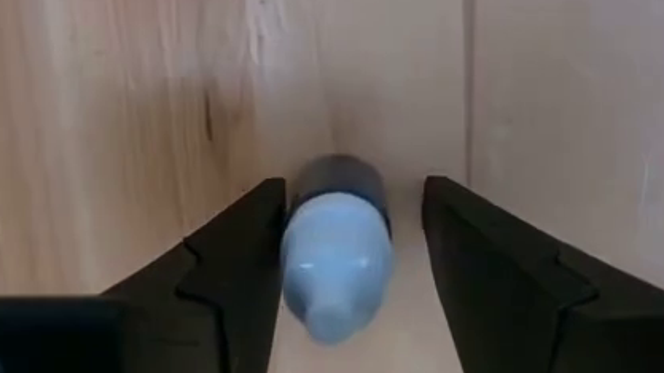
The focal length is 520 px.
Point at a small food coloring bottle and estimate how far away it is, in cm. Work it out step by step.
Position in the image: (335, 260)
Endpoints: (281, 249), (392, 249)
Apparent size = 392 - 281 = 111 px
Real size ≈ 1.9 cm
Depth = focal length · real size / apparent size = 520 · 1.9 / 111 = 8.9 cm
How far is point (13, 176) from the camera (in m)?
0.12
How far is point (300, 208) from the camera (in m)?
0.09
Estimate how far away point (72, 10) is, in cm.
10.8
